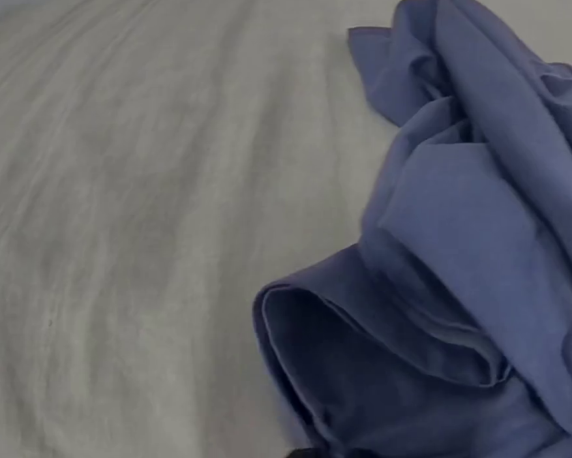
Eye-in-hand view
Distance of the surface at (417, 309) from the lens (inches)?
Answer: 4.7 in
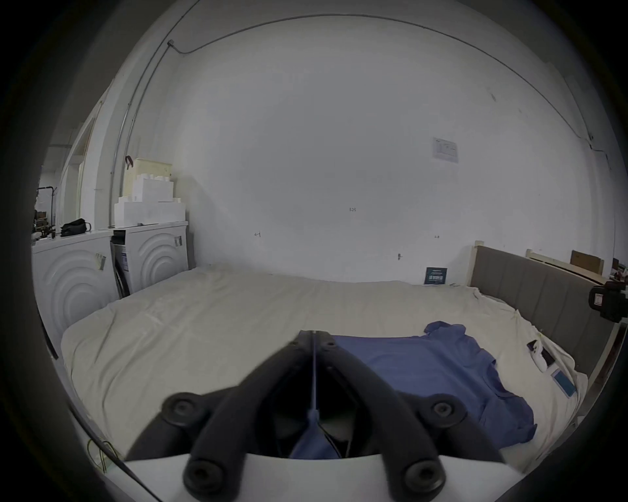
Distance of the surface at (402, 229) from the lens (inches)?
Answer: 43.9 in
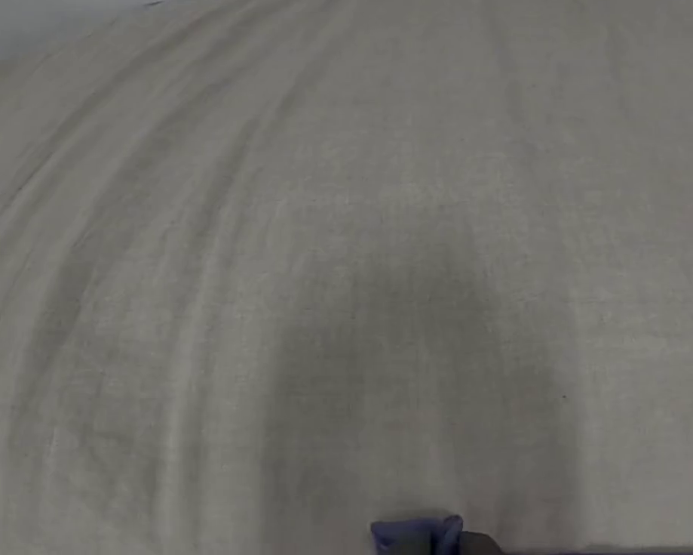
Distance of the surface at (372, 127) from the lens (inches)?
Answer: 8.3 in
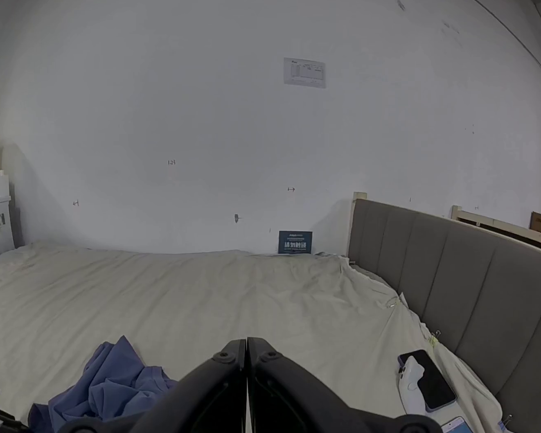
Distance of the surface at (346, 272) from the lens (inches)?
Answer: 34.1 in
